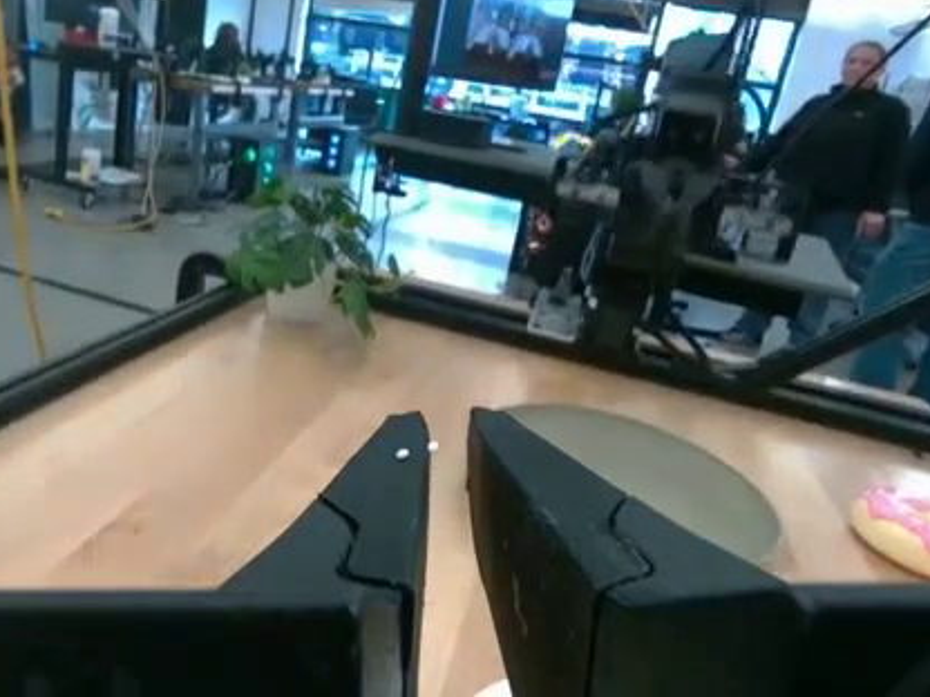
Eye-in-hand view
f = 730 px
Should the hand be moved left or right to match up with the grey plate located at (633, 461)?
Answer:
Right.
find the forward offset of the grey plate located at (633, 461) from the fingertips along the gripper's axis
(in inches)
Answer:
13.7 inches.
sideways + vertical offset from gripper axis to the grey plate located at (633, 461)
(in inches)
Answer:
6.8 inches to the right; 8.9 inches down.
